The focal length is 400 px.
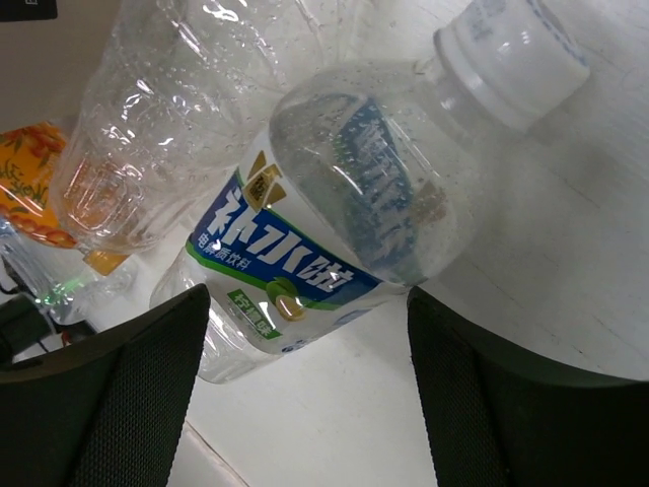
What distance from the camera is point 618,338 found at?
0.14 meters

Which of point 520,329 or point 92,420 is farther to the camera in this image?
point 520,329

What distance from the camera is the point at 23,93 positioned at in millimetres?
159

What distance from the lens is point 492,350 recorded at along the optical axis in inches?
3.39

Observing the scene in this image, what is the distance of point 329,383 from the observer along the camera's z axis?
0.25 m

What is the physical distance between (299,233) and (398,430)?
0.17m

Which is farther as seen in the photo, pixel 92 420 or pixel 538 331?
pixel 538 331

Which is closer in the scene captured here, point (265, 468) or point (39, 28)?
point (39, 28)

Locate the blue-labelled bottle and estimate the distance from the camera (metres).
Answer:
(336, 234), 0.111 metres

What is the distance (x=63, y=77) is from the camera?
0.17 meters

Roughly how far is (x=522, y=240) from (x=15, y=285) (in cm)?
61.8

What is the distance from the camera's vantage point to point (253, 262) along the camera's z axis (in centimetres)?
12.8

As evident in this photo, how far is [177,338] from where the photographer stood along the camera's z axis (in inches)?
4.61

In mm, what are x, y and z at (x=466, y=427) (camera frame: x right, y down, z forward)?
(31, 38, 85)

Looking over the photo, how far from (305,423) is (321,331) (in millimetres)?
175

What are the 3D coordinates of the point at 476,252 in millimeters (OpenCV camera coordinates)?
(58, 1, 152)

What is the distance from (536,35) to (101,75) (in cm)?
17.2

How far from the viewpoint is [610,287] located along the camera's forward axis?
13.1cm
